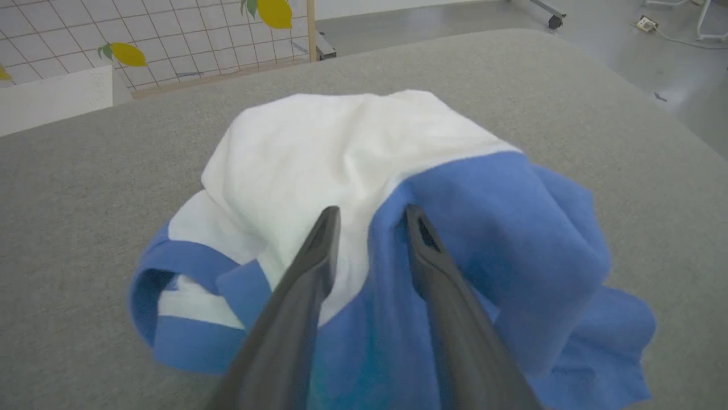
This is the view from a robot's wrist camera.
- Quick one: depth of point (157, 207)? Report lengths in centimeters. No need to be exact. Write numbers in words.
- sixteen centimetres
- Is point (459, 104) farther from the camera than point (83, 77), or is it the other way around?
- point (83, 77)
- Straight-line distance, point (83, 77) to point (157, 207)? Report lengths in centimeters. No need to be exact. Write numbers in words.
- sixty-two centimetres
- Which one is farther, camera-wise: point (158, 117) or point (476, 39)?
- point (476, 39)
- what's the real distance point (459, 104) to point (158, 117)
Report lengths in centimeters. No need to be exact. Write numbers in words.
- twenty-six centimetres
